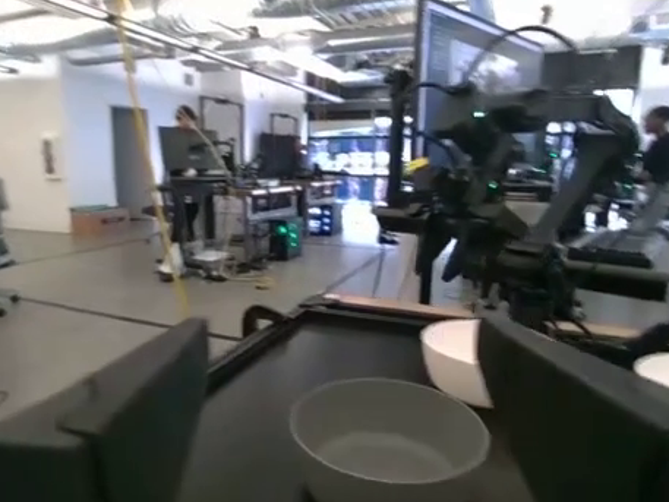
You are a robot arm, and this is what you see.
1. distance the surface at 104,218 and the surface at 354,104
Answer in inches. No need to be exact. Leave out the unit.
141
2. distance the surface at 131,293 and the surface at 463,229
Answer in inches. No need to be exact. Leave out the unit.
155
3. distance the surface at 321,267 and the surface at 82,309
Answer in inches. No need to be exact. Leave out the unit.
90
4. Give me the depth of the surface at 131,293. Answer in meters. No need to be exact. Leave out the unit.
4.00
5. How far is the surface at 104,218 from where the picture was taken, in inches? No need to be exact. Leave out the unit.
241
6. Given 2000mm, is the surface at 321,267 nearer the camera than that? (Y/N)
N
